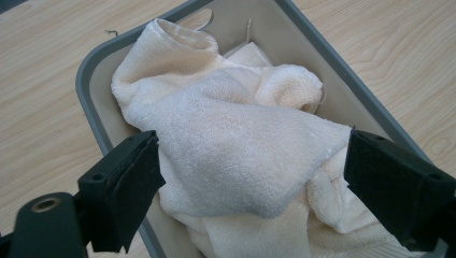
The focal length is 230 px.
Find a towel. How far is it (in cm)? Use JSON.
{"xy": [261, 200], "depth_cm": 13.0}
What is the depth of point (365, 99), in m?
0.178
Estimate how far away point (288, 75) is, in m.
0.210
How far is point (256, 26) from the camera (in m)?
0.253
